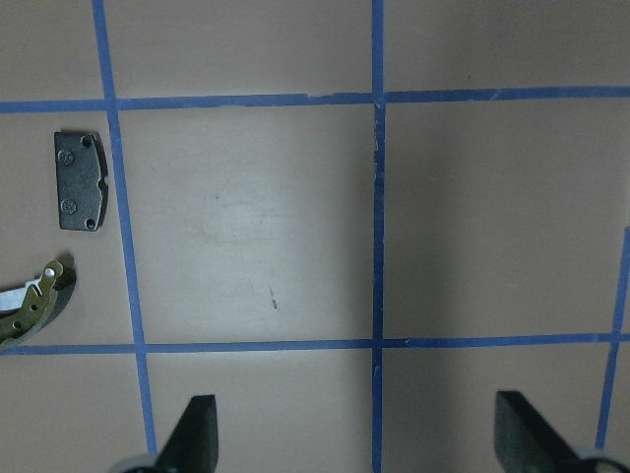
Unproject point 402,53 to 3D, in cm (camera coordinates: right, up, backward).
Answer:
(7.4, 16.1, -39.9)

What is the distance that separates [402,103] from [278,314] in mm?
233

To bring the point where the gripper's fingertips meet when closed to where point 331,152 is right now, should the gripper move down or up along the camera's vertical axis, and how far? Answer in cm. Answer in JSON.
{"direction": "up", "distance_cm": 13.7}

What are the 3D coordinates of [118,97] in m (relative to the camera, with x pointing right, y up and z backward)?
(-0.178, 0.126, -0.408)

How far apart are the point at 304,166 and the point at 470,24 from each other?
18.8 centimetres

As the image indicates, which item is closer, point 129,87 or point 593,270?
point 129,87

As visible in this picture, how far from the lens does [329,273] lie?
1.467 feet

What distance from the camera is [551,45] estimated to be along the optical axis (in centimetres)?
39.8

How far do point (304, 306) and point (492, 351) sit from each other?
19.8cm

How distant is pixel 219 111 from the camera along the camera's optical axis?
0.411 m

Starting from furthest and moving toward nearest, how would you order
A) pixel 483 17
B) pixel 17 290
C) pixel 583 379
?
1. pixel 583 379
2. pixel 17 290
3. pixel 483 17

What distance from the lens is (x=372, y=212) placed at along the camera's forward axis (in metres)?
0.433

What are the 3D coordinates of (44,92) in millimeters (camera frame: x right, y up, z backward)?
(-244, 131, -407)

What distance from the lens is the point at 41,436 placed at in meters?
0.491

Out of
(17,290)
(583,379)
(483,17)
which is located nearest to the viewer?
(483,17)

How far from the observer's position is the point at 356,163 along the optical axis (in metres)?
0.422

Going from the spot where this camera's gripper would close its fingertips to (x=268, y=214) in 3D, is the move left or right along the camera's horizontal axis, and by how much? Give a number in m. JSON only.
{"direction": "left", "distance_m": 0.059}

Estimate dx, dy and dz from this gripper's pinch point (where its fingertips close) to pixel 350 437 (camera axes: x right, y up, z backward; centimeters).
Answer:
(2.3, -15.6, -33.0)

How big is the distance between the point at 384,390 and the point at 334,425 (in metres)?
0.067

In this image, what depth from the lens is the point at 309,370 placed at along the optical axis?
47.2 cm

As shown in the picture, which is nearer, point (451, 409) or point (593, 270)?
point (593, 270)

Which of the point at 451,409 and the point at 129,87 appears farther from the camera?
the point at 451,409

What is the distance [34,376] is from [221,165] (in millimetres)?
300

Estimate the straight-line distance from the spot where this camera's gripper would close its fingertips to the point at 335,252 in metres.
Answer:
0.285

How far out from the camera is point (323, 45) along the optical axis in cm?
39.8

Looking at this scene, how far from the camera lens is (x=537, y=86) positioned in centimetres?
40.5
